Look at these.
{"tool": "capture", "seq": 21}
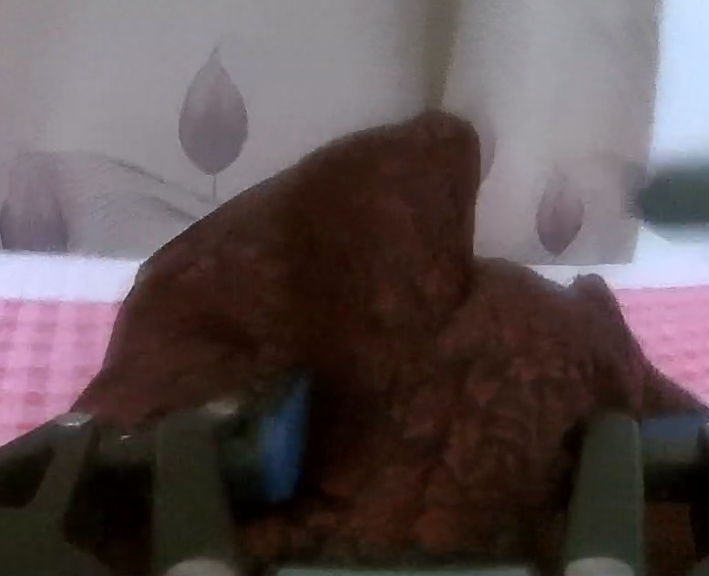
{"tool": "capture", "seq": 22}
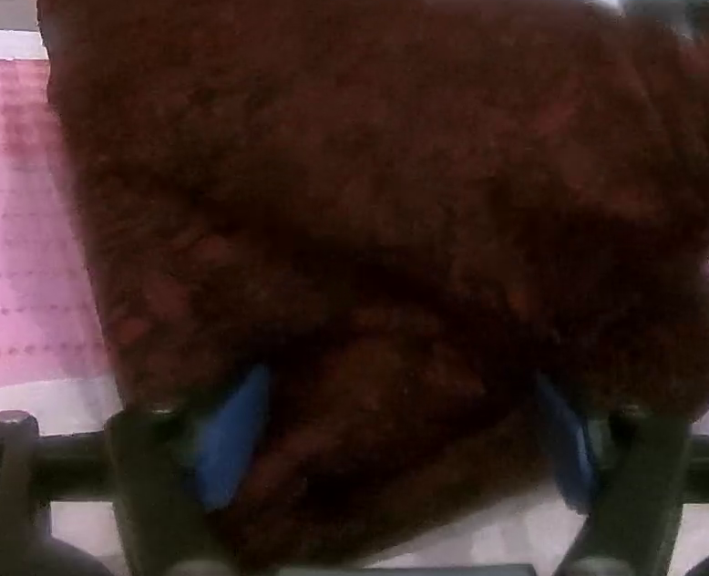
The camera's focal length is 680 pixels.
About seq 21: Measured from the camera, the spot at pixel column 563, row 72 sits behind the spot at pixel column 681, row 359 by 3.4 in.
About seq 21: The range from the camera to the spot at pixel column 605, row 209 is 24.5 in.
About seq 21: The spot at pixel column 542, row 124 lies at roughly 21.4 in from the camera.
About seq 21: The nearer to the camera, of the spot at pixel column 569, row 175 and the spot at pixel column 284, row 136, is the spot at pixel column 284, row 136.
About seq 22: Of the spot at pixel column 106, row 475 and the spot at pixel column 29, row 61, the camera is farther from the spot at pixel column 29, row 61.
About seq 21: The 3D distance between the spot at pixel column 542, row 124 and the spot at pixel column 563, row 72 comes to 2.0 in.
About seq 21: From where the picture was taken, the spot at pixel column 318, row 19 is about 18.5 in away.
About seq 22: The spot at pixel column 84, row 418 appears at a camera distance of 7.1 in.
